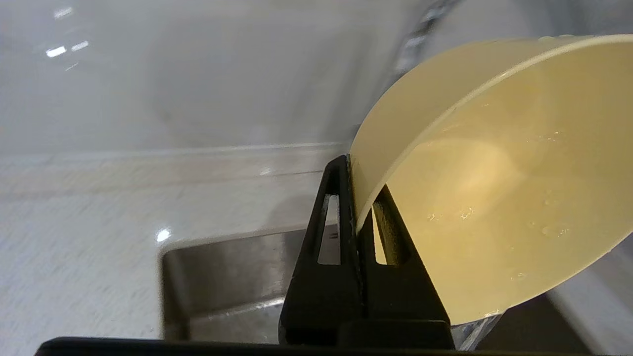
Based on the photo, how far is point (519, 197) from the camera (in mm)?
157

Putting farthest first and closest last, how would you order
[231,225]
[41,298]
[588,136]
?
[231,225] > [41,298] > [588,136]

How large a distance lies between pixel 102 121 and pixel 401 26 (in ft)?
1.286

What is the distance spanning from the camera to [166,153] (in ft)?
1.502

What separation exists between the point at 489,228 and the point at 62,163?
0.490m

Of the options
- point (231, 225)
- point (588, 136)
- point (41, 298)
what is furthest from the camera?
point (231, 225)

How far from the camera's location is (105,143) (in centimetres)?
41.6

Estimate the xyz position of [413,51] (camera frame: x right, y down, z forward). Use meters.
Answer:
(0.133, -0.181, 0.440)

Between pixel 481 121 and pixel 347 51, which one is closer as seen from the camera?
pixel 481 121

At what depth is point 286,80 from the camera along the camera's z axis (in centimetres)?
42.3

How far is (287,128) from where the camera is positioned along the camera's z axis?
48.8 cm

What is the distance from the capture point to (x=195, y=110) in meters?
0.418

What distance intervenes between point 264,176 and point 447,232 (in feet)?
1.288

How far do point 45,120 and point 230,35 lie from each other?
238mm

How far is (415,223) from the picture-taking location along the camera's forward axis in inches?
6.58

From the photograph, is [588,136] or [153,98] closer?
[588,136]

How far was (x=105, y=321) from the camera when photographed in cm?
32.4

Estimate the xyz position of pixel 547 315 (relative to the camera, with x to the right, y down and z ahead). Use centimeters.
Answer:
(34.8, 20.0, 47.8)

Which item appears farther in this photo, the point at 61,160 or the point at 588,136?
the point at 61,160

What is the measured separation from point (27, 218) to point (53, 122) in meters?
0.124

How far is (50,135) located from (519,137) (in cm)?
48.1

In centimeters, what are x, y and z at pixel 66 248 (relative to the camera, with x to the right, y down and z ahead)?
(-29.3, 7.7, 37.1)

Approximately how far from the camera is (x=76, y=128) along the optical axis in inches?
15.31
